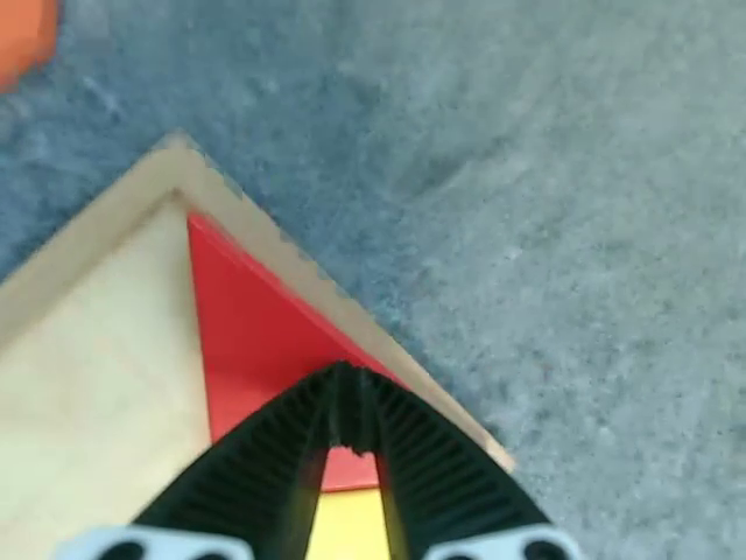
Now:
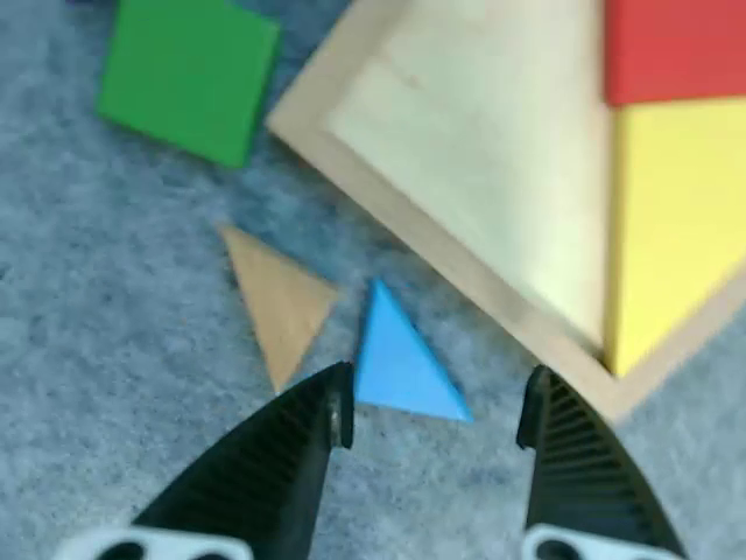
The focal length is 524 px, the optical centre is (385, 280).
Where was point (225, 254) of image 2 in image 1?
out of view
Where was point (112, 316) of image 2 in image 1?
out of view
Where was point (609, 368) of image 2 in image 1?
out of view
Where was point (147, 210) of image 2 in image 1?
out of view
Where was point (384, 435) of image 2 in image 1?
out of view
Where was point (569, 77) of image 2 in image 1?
[132, 446]
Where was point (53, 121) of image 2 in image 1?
out of view
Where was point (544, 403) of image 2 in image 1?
on the gripper
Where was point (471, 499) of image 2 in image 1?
out of view
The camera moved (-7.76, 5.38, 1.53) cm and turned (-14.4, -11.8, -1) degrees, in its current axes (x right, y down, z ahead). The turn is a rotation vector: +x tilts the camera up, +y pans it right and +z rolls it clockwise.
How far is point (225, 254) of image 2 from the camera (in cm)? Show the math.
Same point in image 1: out of view, so can't triangulate
Depth by eye ≈ 14.2 cm
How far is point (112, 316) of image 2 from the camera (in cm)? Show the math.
Same point in image 1: out of view, so can't triangulate
Depth by eye ≈ 14.7 cm
